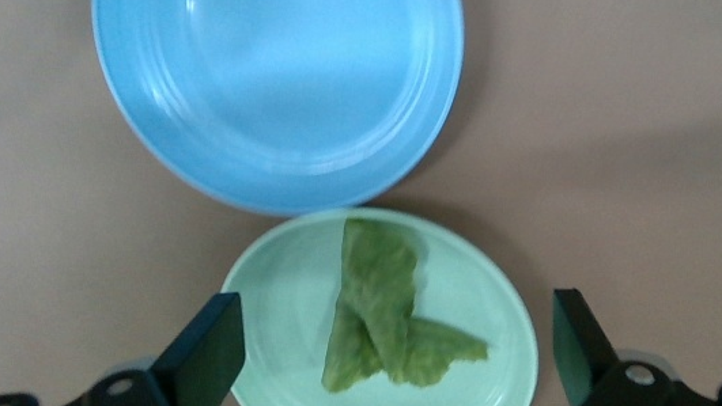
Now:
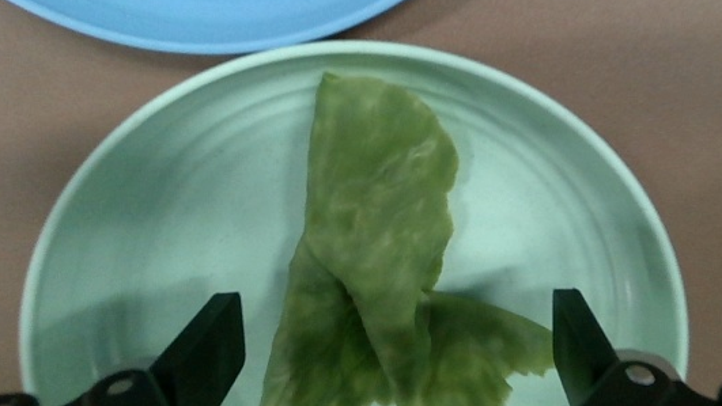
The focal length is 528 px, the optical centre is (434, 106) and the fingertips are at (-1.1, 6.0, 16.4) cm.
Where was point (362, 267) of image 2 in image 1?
[367, 310]
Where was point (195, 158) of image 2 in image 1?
[287, 259]
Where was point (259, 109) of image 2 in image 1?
[317, 237]
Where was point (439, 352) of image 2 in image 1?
[411, 349]
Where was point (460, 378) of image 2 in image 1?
[421, 362]
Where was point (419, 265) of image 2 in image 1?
[395, 309]
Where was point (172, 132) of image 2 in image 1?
[275, 250]
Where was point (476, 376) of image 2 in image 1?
[429, 362]
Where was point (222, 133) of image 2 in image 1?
[299, 245]
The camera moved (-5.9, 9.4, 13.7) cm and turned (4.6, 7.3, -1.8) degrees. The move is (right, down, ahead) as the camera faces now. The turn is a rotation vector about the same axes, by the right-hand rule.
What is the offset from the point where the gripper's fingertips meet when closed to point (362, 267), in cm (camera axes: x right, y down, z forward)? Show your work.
Same point in image 1: (367, 310)
Lens distortion: small
Without the rotation = (367, 310) rotated by (-4.6, -7.3, 1.8) degrees = (286, 363)
Disparity in y = 363 - 267 = 96 px
Pixels from centre = 363 - 106 = 257 px
Depth = (focal length × move down - pixels from centre × move ahead) / disparity = (528 × 9.4 - 257 × 13.7) / 96 = (4963.2 - 3520.9) / 96 = 1442.3 / 96 = 15.0 cm
Right of the camera = (x - centre x) × depth / focal length = (362 - 434) × 15.0 / 528 = -2.0 cm
Down from the camera = (y - centre y) × depth / focal length = (267 - 106) × 15.0 / 528 = 4.6 cm
Offset = (right, down, depth) - fingertips = (-2.0, 4.6, 15.0) - (-1.1, 6.0, 16.4) = (-0.9, -1.4, -1.4) cm
Between the fingers? maybe
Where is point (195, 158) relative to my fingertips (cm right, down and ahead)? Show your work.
Same point in image 1: (287, 259)
Lens distortion: small
Without the rotation = (287, 259) rotated by (-4.6, -7.3, 1.8) degrees = (200, 308)
Disparity in y = 308 - 158 = 150 px
Pixels from centre = 308 - 106 = 202 px
Depth = (focal length × move down - pixels from centre × move ahead) / disparity = (528 × 9.4 - 202 × 13.7) / 150 = (4963.2 - 2767.4) / 150 = 2195.8 / 150 = 14.6 cm
Right of the camera = (x - centre x) × depth / focal length = (195 - 434) × 14.6 / 528 = -6.6 cm
Down from the camera = (y - centre y) × depth / focal length = (158 - 106) × 14.6 / 528 = 1.4 cm
Offset = (right, down, depth) - fingertips = (-6.6, 1.4, 14.6) - (-1.1, 6.0, 16.4) = (-5.5, -4.6, -1.8) cm
Between the fingers? no
